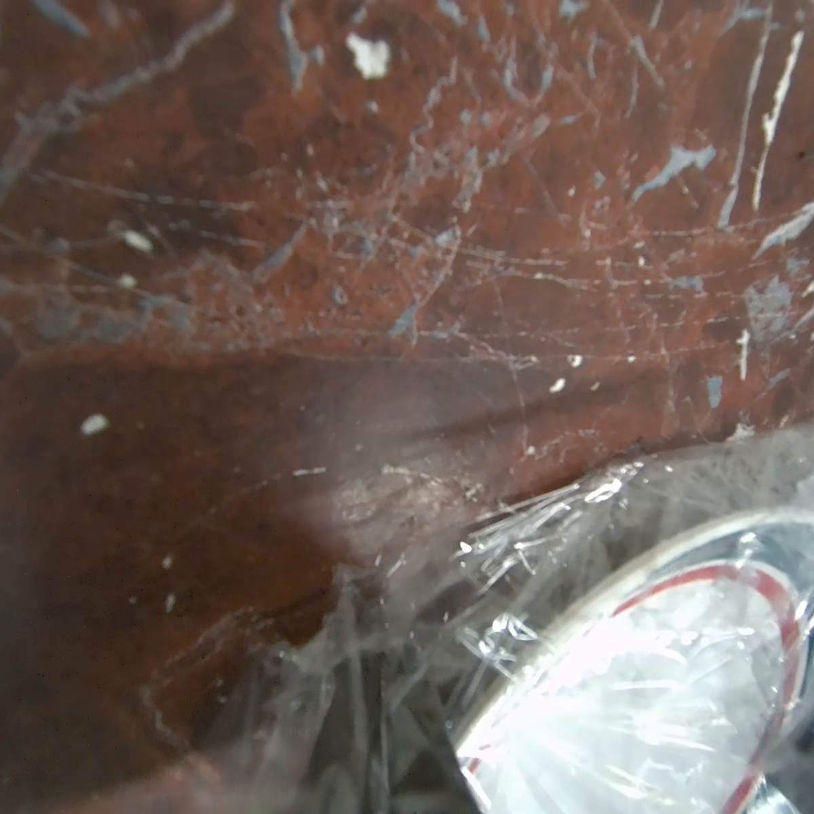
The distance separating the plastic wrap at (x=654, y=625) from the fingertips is 3 inches.
